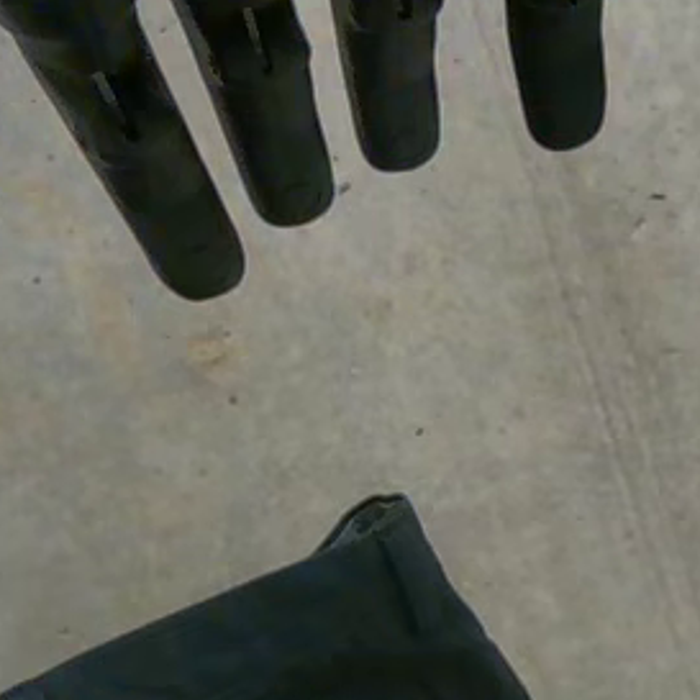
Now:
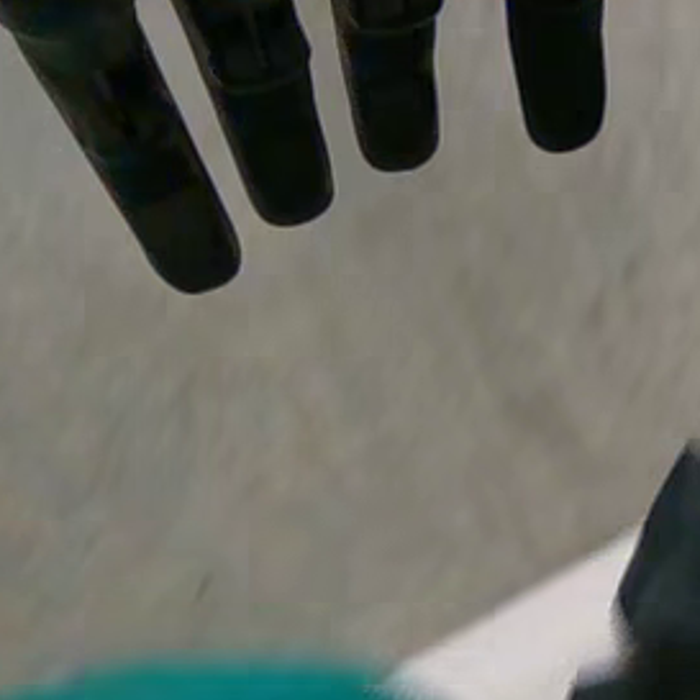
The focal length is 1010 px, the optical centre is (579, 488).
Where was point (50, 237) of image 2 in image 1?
[346, 459]
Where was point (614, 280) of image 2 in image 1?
out of view
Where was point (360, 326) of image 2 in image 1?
[585, 549]
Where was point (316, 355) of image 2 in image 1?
[545, 571]
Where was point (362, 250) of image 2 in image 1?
[595, 483]
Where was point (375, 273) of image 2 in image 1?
[603, 503]
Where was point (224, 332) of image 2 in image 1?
[471, 545]
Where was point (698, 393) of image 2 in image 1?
out of view
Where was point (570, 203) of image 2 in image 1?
out of view
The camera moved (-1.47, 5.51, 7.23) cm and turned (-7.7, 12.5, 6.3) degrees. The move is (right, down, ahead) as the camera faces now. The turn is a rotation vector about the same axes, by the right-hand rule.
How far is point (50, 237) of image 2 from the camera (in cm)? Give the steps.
In image 1: (346, 459)
Lens distortion: small
Without the rotation = (346, 459) rotated by (7.7, -12.5, -6.3) degrees = (83, 355)
Disparity in y = 355 - 237 = 118 px
Pixels from centre = 355 - 488 = -133 px
Depth = (focal length · move down - pixels from centre · move ahead) / disparity = (1010 · 5.51 - (-133) · 7.23) / 118 = (5565.1 - (-961.59)) / 118 = 6526.69 / 118 = 55.3 cm
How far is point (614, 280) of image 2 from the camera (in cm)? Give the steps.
In image 1: out of view, so can't triangulate
Depth by eye ≈ 68.7 cm
